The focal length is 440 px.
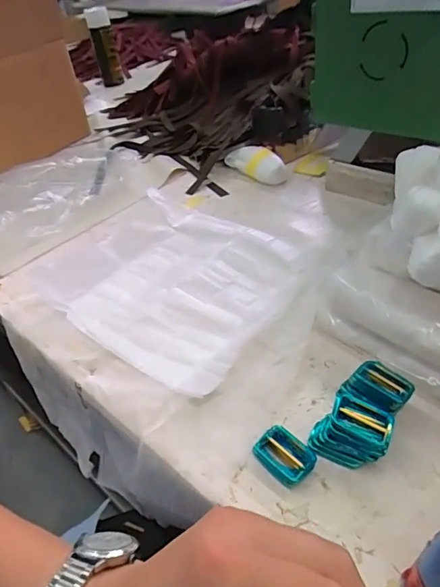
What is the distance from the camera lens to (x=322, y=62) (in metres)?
0.439

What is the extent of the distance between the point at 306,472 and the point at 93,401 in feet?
0.700

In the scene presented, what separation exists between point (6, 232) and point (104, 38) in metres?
0.842

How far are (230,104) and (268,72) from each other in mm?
114

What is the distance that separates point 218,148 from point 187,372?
0.521 metres

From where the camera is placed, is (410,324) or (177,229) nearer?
(410,324)

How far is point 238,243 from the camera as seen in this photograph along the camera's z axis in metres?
0.563

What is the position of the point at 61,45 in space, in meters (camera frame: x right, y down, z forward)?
(-0.322, -0.505, 0.893)

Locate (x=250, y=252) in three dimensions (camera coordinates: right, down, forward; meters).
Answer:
(0.038, -0.051, 0.548)

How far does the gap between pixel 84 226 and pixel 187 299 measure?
0.907 ft

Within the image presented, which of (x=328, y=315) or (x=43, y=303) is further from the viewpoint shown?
(x=43, y=303)

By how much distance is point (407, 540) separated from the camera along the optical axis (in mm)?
301

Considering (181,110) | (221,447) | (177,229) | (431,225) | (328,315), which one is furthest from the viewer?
(181,110)

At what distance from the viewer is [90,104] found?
47.32 inches

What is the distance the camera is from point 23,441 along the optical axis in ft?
4.322

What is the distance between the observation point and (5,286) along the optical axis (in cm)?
57.4

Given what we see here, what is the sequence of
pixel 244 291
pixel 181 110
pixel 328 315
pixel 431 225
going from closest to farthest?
pixel 431 225
pixel 328 315
pixel 244 291
pixel 181 110

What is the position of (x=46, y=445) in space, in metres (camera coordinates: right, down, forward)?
(-0.515, 0.451, 1.300)

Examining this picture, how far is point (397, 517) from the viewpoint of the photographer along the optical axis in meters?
0.313

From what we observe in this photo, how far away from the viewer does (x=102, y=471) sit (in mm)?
476

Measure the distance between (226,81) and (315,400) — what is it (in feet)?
2.570

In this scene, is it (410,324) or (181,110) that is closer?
(410,324)

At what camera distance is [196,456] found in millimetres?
363
